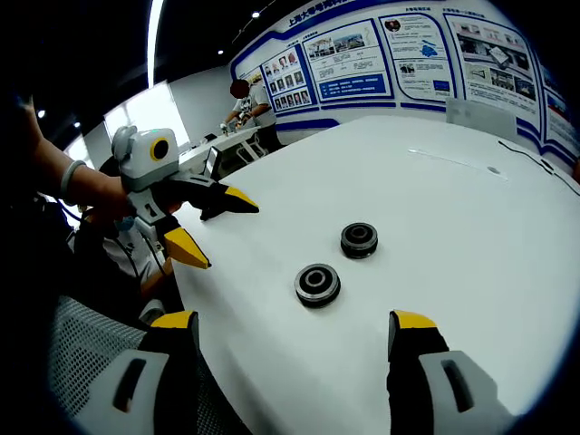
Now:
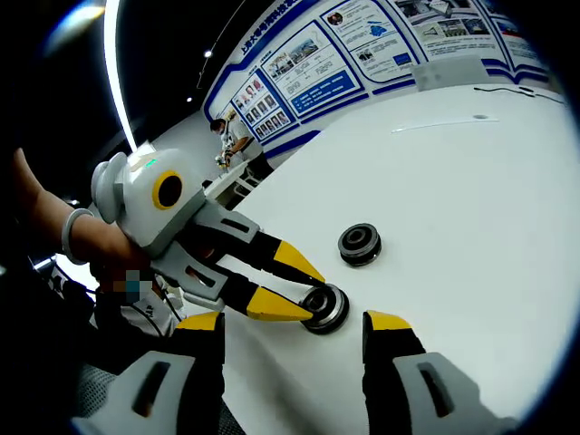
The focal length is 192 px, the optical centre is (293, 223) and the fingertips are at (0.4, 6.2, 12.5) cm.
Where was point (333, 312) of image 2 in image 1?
[328, 290]
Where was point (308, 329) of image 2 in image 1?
[300, 299]
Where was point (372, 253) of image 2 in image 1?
[369, 250]
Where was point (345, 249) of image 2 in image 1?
[347, 240]
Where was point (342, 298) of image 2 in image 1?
[336, 280]
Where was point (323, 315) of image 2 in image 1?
[318, 291]
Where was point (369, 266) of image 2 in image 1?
[363, 261]
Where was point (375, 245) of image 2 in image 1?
[373, 244]
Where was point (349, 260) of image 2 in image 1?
[347, 250]
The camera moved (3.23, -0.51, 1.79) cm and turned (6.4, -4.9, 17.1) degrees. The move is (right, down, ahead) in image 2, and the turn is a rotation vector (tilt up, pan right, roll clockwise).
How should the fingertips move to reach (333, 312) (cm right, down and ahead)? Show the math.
Same point in image 1: (328, 290)
Lens distortion: small
With the camera's turn undone = (328, 290) rotated by (-6.4, 4.9, -17.1) degrees = (370, 300)
Parallax in x = 370 - 333 = 37 px
Pixels from centre = 370 - 293 = 77 px
Depth = (focal length × move right - pixels from centre × move ahead) / parallax = (192 × 3.23 - 77 × 1.79) / 37 = (620.16 - 137.83) / 37 = 482.33 / 37 = 13.0 cm
Right of the camera ≈ 3.0 cm
Down from the camera ≈ 6.6 cm
Offset = (right, down, depth) - fingertips = (3.0, 6.6, 13.0) - (0.4, 6.2, 12.5) = (2.6, 0.4, 0.5) cm
Is that point where the fingertips would close? maybe
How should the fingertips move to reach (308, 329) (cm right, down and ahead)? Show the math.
Same point in image 1: (300, 299)
Lens distortion: large, but it has little effect on this depth
With the camera's turn undone = (300, 299) rotated by (-6.4, 4.9, -17.1) degrees = (344, 317)
Parallax in x = 344 - 308 = 36 px
Pixels from centre = 344 - 293 = 51 px
Depth = (focal length × move right - pixels from centre × move ahead) / parallax = (192 × 3.23 - 51 × 1.79) / 36 = (620.16 - 91.29) / 36 = 528.87 / 36 = 14.7 cm
Right of the camera ≈ 1.3 cm
Down from the camera ≈ 9.1 cm
Offset = (right, down, depth) - fingertips = (1.3, 9.1, 14.7) - (0.4, 6.2, 12.5) = (0.9, 2.9, 2.2) cm
Is that point where the fingertips would close? no
